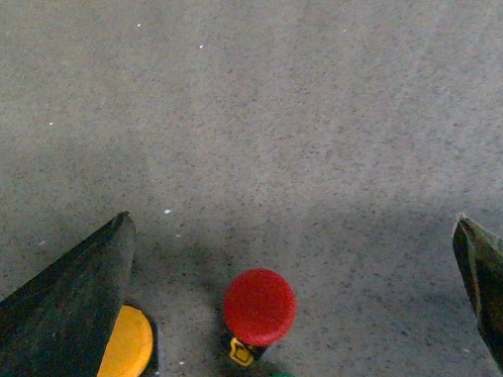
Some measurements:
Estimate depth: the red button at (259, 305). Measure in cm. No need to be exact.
About 20 cm from the camera.

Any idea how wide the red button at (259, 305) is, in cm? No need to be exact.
Looks like 4 cm.

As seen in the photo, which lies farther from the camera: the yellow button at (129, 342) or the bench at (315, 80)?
I think the bench.

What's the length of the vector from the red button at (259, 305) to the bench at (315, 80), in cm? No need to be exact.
Approximately 27 cm.

